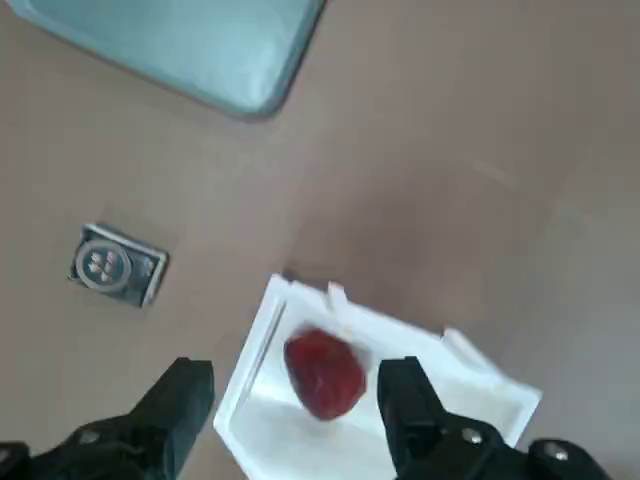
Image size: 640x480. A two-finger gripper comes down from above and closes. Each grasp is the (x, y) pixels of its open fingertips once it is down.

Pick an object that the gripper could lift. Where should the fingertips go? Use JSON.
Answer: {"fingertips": [[107, 298], [137, 228]]}

